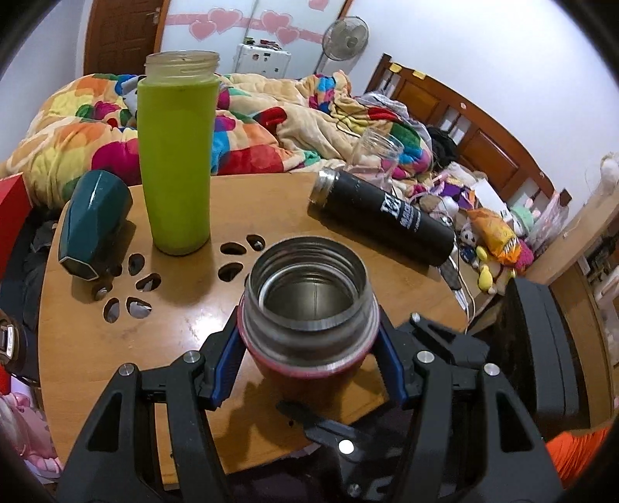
Operator: Which one is deeper in the image, pixel (424, 73) or pixel (171, 404)?
Robot: pixel (424, 73)
Operator: Estimate the true distance between pixel (431, 323) and pixel (359, 55).
Robot: 2142 mm
Operator: distance from pixel (381, 127) to pixel (171, 404)?
Robot: 903 mm
Operator: Pixel (431, 323) or pixel (198, 62), farther from camera?
Robot: pixel (431, 323)
Operator: depth from camera for pixel (381, 127)
Robot: 749 mm
Operator: Is pixel (204, 368) or pixel (359, 55) the nearer one?
Robot: pixel (204, 368)
Operator: Give me the direct distance from pixel (424, 73) to pixel (198, 62).
Robot: 1577 mm
